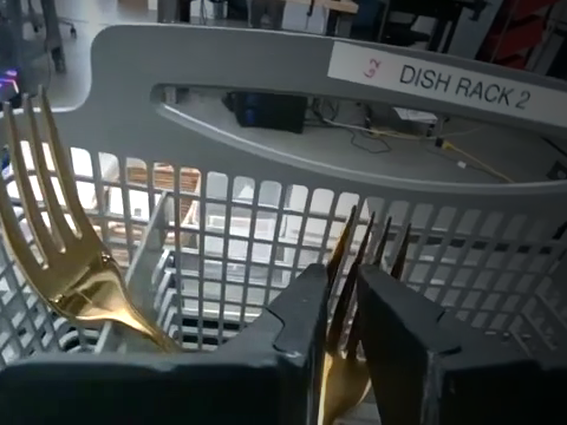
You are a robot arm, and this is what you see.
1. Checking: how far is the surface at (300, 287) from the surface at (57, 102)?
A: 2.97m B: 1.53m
A
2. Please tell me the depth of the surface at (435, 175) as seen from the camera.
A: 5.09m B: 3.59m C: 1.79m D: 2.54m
D
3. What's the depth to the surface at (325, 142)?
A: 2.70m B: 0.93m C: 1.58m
A
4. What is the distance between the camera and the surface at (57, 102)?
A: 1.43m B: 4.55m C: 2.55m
C
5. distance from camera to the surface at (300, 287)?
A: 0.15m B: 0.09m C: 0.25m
B
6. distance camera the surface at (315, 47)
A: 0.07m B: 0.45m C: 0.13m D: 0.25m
C
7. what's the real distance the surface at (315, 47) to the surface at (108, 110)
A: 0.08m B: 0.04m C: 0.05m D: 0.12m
A
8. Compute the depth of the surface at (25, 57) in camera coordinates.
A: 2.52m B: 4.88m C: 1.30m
A
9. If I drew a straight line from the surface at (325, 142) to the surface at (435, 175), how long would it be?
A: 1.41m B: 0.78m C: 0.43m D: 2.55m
B
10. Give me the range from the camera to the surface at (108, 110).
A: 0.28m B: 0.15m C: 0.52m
B
